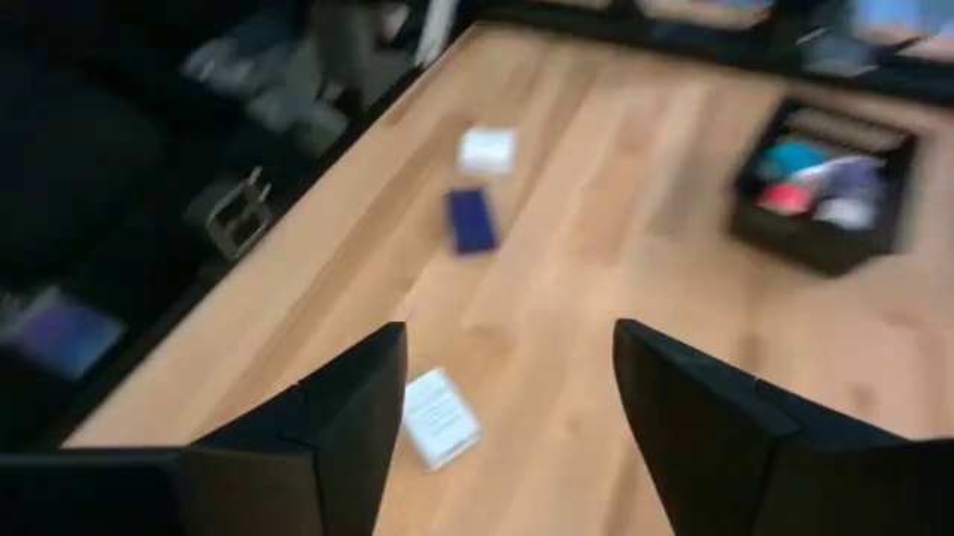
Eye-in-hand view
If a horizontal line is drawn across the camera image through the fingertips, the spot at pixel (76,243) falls above it.
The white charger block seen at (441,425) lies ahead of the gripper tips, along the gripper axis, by 0.135m.
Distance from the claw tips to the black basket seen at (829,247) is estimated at 0.324m.
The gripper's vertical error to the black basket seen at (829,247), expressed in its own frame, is 0.051m down.
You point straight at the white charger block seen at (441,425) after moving 0.030m to the left and 0.132m down.
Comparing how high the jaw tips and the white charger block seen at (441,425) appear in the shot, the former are higher.
